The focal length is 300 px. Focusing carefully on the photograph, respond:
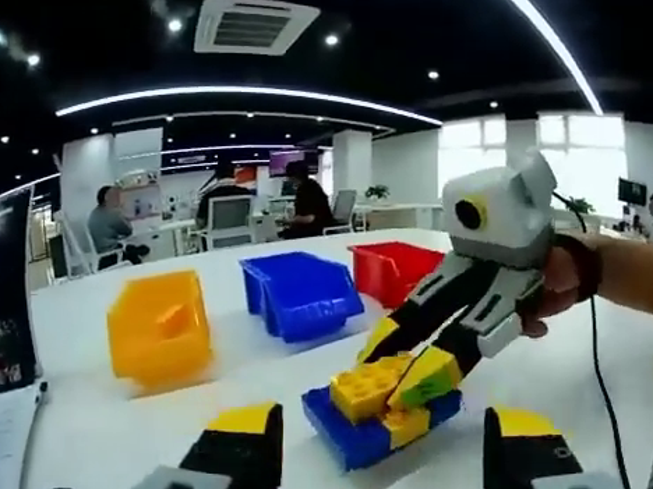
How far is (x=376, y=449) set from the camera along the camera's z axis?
137 mm

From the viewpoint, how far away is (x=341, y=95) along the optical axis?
4.158 meters

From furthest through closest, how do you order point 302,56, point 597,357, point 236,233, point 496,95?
point 496,95, point 302,56, point 236,233, point 597,357

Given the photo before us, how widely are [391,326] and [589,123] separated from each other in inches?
205.21

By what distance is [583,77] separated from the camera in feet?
6.488

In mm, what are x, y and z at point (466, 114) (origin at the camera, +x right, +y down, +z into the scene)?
(2511, -2531, 4713)

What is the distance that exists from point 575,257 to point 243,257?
33.24 inches

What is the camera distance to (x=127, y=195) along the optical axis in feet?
10.310

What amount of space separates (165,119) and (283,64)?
2.464 meters

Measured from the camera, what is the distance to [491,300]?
16.8cm

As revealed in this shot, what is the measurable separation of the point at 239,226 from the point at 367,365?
2.672 m

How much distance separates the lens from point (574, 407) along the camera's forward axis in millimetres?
156

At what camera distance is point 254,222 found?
9.377 ft

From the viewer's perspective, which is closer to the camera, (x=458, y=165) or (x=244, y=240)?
(x=244, y=240)

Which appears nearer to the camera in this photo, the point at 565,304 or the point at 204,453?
the point at 204,453

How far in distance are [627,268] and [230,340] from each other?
0.436m

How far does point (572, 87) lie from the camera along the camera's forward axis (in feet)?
8.367

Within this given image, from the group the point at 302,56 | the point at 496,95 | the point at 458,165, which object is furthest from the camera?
the point at 458,165

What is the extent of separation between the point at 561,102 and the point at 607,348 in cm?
508.1

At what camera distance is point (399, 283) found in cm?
39.7

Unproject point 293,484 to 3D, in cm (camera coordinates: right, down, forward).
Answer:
(-2.8, 14.9, 14.1)

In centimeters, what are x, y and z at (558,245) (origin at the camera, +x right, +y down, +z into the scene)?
(17.5, -0.4, 17.3)

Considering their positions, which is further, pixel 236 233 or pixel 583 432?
pixel 236 233
